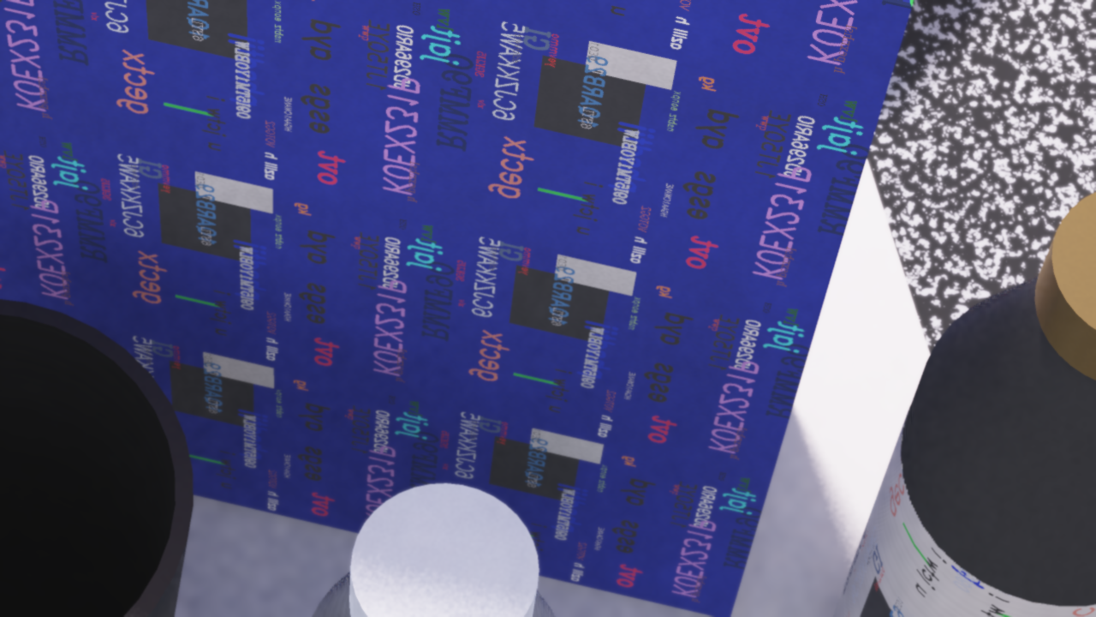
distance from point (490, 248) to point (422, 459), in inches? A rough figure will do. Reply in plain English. The straight-line distance between point (490, 248) and point (422, 459) is 3 inches.
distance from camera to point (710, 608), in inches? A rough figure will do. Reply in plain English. By my estimate, point (710, 608) is 25 inches from the camera.
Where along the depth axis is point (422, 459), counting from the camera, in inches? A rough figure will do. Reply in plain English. In camera coordinates, point (422, 459) has a depth of 24 inches.
